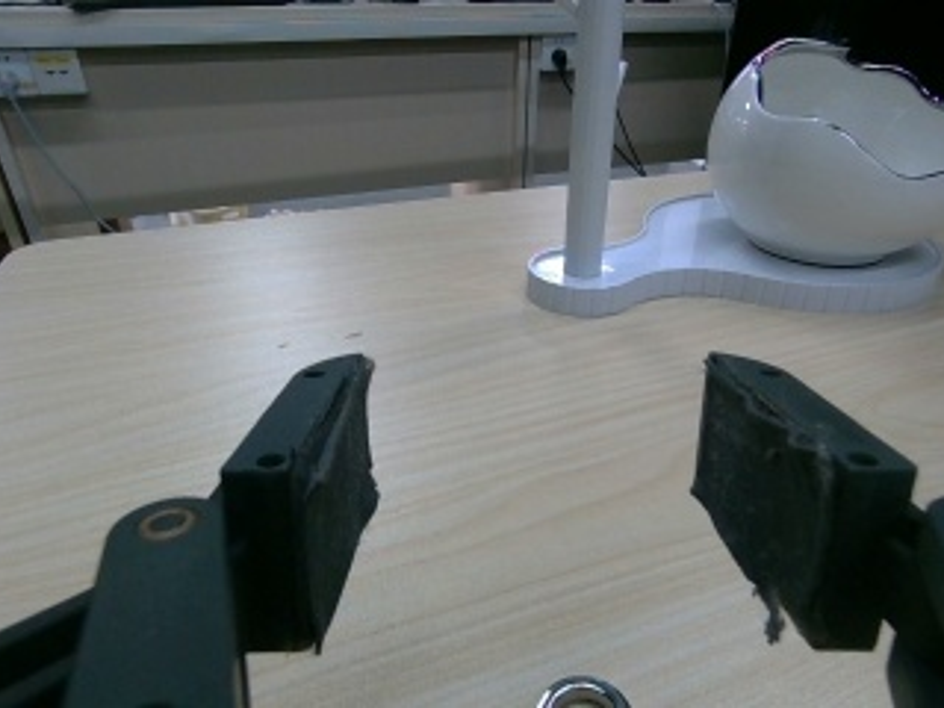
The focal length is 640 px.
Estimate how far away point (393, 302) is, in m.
0.342
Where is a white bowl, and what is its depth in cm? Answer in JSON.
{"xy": [851, 157], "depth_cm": 29.6}
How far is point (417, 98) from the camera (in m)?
1.573
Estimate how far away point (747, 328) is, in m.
0.314
